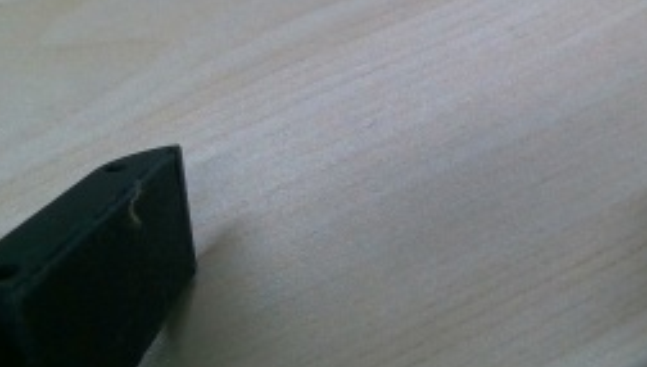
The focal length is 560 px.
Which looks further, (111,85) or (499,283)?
(111,85)

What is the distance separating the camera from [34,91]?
126 mm

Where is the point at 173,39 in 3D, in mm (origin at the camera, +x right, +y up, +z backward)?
(-33, 32, -127)

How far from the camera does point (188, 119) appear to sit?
119mm

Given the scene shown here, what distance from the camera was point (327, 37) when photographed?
122 mm

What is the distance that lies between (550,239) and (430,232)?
0.023m

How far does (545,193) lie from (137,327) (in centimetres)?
7.3

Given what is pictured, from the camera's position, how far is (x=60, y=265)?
2.52 inches

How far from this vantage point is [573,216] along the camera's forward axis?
10.1 centimetres

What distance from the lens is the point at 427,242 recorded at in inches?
4.06

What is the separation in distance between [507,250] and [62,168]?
8.8 cm

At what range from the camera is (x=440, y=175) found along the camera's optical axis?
107 mm

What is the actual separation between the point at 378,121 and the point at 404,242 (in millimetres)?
26

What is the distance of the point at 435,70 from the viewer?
116mm

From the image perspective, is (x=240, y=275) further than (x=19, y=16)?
No

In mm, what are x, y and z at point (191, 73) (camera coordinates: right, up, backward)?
(-28, 24, -123)

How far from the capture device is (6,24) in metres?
0.134

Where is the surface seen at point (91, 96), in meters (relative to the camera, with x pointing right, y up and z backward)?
(-0.048, 0.019, -0.124)

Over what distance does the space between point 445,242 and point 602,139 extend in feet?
0.126

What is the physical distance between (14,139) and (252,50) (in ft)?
0.167

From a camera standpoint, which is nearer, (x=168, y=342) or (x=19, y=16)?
(x=168, y=342)
